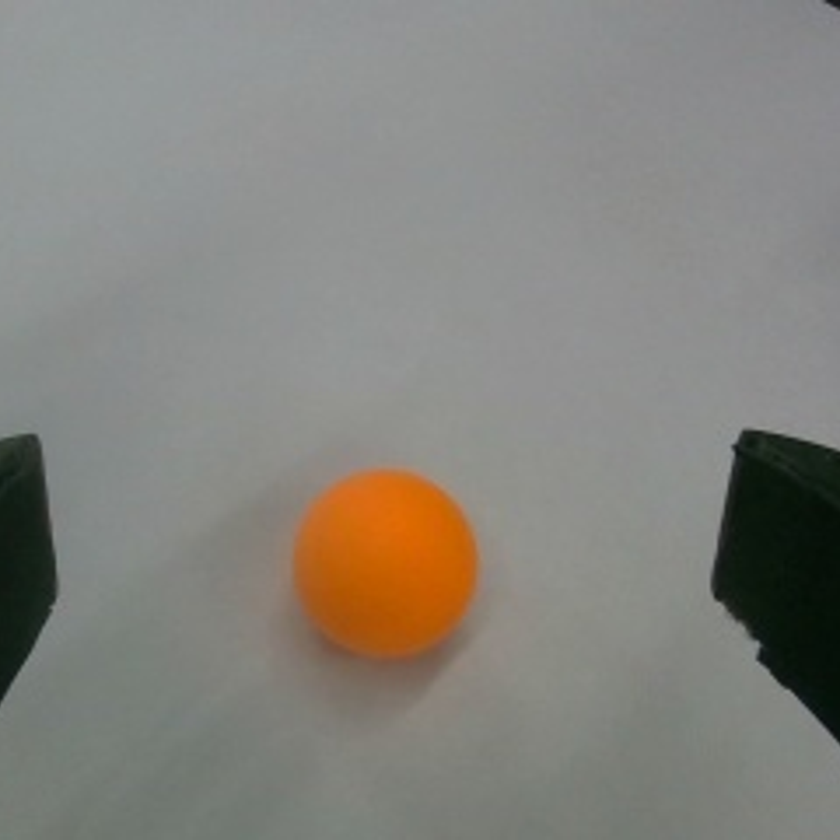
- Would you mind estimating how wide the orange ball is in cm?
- approx. 3.8 cm
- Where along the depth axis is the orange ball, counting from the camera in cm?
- approx. 15.1 cm
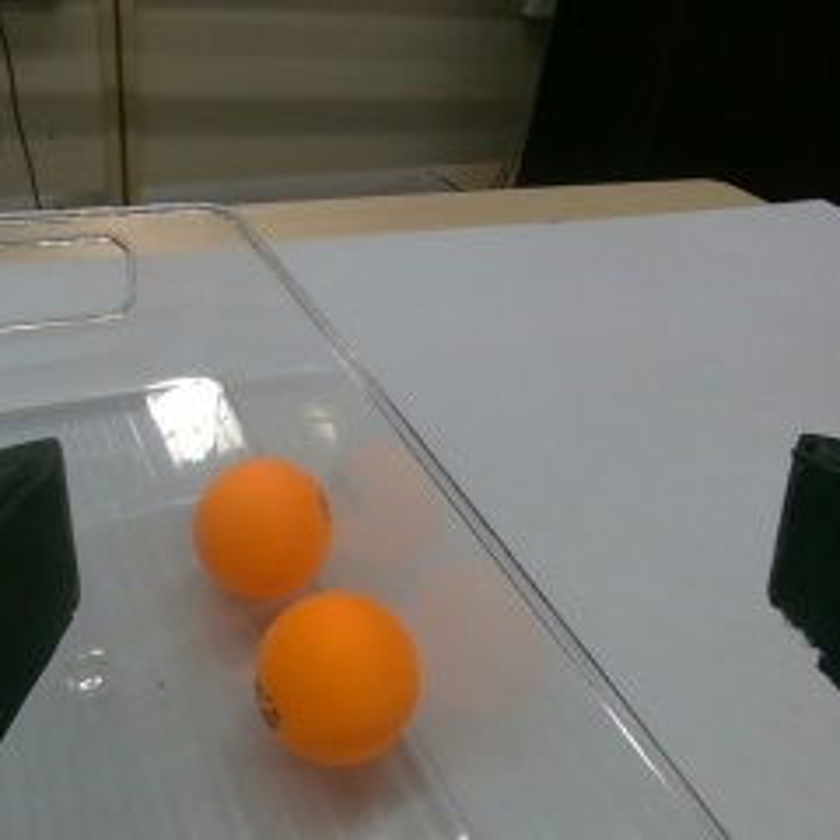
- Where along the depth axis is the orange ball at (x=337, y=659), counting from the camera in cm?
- approx. 17.5 cm
